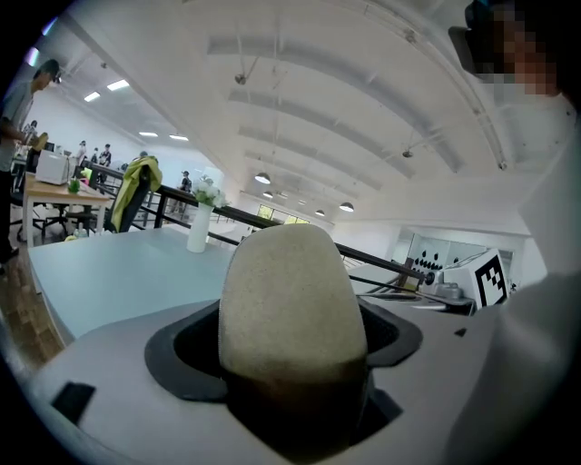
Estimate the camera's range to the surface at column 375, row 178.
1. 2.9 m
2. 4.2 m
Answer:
2
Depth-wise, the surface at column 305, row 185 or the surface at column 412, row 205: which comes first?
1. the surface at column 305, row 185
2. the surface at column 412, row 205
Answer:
2
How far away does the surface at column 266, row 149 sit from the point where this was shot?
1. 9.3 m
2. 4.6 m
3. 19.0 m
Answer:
2
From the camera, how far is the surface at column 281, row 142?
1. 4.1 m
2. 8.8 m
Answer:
1
